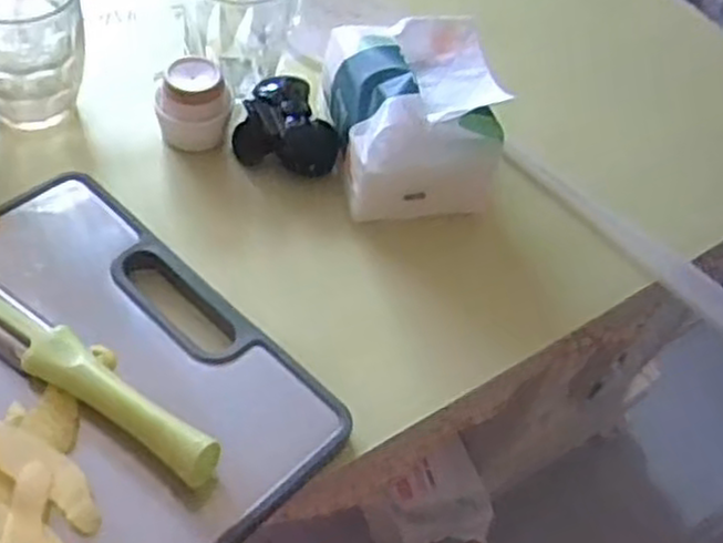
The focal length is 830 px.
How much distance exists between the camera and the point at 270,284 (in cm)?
50.4

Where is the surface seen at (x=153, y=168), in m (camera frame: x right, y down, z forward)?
(-0.140, -0.069, 0.555)

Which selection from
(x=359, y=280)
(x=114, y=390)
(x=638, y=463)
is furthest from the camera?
(x=638, y=463)

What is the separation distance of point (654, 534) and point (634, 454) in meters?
0.114

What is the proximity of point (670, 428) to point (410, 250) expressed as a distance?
99.9 centimetres

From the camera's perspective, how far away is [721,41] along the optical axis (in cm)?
74.6

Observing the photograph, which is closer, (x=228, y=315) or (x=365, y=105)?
(x=228, y=315)

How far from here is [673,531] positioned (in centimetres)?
105.7

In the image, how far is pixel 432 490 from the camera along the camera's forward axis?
2.554 feet

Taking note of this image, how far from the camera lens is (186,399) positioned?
1.439 feet

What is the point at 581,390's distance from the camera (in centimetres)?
79.1

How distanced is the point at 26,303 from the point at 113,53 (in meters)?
0.230

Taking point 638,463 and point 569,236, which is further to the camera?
point 638,463

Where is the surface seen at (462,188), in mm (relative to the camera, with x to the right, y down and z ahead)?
(65, -53, 545)

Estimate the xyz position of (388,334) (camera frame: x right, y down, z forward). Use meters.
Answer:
(0.016, 0.037, 0.498)

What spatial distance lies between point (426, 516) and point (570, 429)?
191mm

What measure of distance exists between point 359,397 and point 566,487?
794 millimetres

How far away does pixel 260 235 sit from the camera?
52.6cm

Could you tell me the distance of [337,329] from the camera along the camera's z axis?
1.631 feet

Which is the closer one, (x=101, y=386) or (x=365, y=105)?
(x=101, y=386)

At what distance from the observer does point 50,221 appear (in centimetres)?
48.5

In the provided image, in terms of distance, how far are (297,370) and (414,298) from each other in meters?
0.107

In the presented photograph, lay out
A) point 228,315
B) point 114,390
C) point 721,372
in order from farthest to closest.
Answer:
1. point 721,372
2. point 228,315
3. point 114,390
